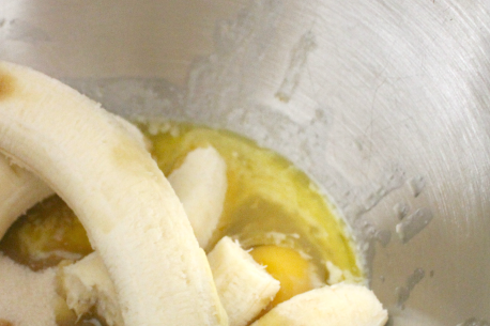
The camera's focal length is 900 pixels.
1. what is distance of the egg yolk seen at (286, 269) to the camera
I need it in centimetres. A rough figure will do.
34
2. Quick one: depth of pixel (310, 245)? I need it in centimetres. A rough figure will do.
35
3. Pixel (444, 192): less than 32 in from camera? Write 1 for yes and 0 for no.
1
